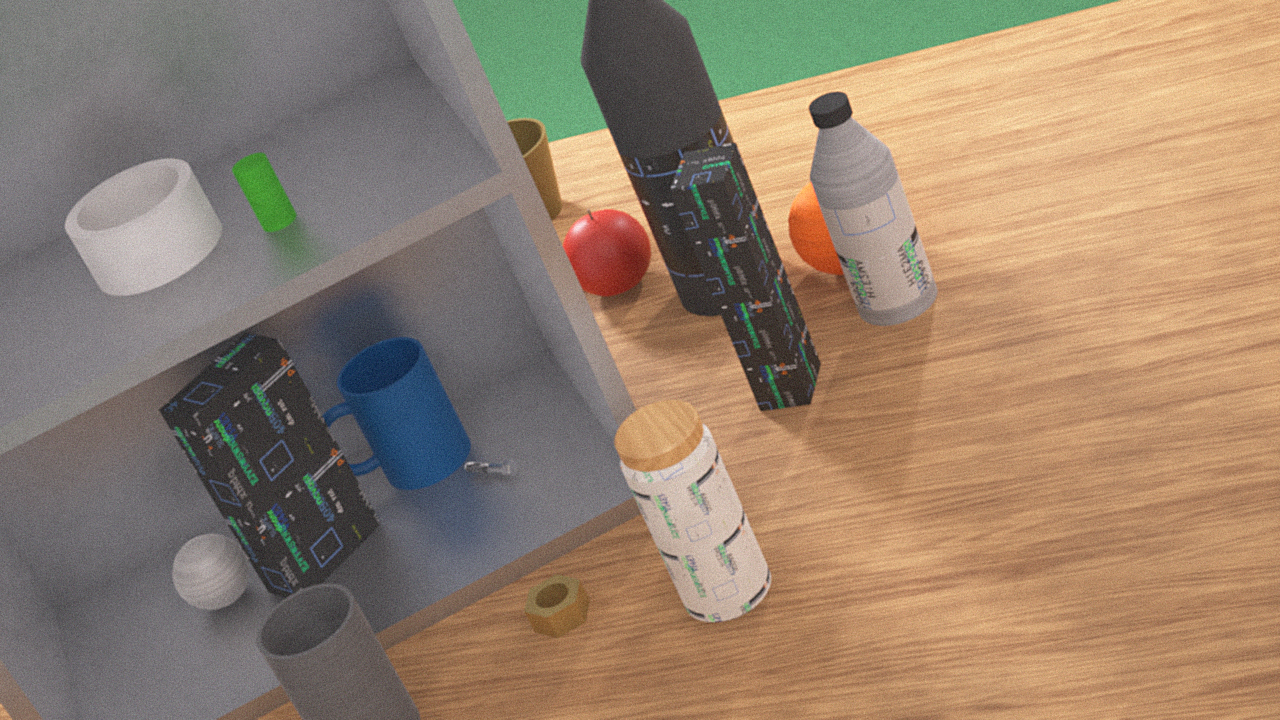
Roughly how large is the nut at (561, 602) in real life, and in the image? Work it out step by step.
True size ≈ 4.3 cm
Edges: (530, 621), (584, 590)
Apparent size = sqrt((584 - 530)^2 + (621 - 590)^2) = 62 px
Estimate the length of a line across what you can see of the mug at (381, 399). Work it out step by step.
True size ≈ 11.7 cm
Edges: (358, 353), (426, 486)
Apparent size = sqrt((426 - 358)^2 + (486 - 353)^2) = 149 px
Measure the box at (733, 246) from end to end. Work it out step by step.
True size ≈ 21.1 cm
Edges: (697, 150), (795, 406)
Apparent size = sqrt((795 - 697)^2 + (406 - 150)^2) = 274 px
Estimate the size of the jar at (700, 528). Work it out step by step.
True size ≈ 15.6 cm
Edges: (645, 406), (740, 615)
Apparent size = sqrt((740 - 645)^2 + (615 - 406)^2) = 230 px
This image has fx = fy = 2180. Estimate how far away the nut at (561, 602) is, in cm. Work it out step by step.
Depth = focal length * true size / apparent size = 2180 * 4.3 / 62 = 151.2 cm
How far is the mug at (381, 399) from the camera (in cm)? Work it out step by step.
Depth = focal length * true size / apparent size = 2180 * 11.7 / 149 = 171.2 cm
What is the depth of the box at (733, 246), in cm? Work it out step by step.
Depth = focal length * true size / apparent size = 2180 * 21.1 / 274 = 167.9 cm
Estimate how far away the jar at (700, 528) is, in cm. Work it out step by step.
Depth = focal length * true size / apparent size = 2180 * 15.6 / 230 = 147.9 cm
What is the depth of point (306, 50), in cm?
159.6
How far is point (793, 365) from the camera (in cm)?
159.8
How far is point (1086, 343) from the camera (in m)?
1.560
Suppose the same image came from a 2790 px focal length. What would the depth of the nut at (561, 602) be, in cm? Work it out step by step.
Depth = focal length * true size / apparent size = 2790 * 4.3 / 62 = 193.5 cm
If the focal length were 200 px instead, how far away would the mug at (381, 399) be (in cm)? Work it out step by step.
Depth = focal length * true size / apparent size = 200 * 11.7 / 149 = 15.7 cm
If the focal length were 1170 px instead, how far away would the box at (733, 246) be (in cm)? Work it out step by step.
Depth = focal length * true size / apparent size = 1170 * 21.1 / 274 = 90.1 cm
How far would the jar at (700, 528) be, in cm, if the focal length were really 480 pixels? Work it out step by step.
Depth = focal length * true size / apparent size = 480 * 15.6 / 230 = 32.6 cm
